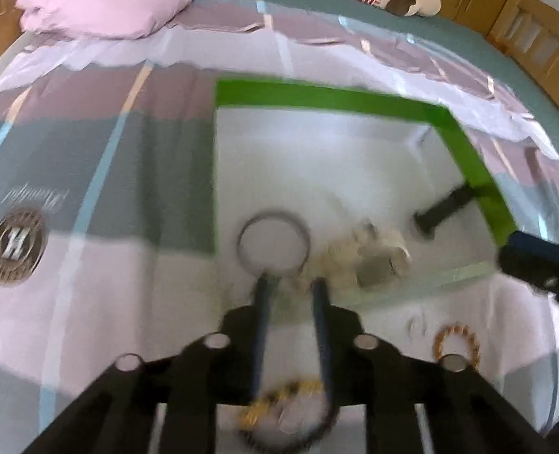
Taking pixel (x=54, y=290) as the closer one, how much farther is pixel (x=70, y=49)? Give it in mm. A rough figure will do.
Answer:
159 mm more distance.
When you look at this picture and think about how far things are from the camera, which would you say is nearer, pixel (x=475, y=313) or pixel (x=318, y=361)?
Answer:
Looks like pixel (x=318, y=361).
What is the direct line distance between pixel (x=318, y=361) and pixel (x=70, y=49)? Give it in mm. A rough figure will do.
Answer:
589 mm
Quick one: pixel (x=77, y=18) or pixel (x=285, y=250), which is farther out from the camera?
Answer:
It's pixel (x=77, y=18).
If I drew a straight line from pixel (x=518, y=104) to pixel (x=285, y=250), how long would it be? Give it in mm. A rough figure will do.
Answer:
They're about 823 mm apart.
How far is pixel (x=518, y=104) from me, looking through this camera? Give it in mm. A rough figure will do.
Answer:
About 561 mm.
What's the length of the vector from pixel (x=77, y=18) to pixel (x=54, y=290)? Give it in mm. A rough figure will do.
Answer:
Approximately 429 mm.
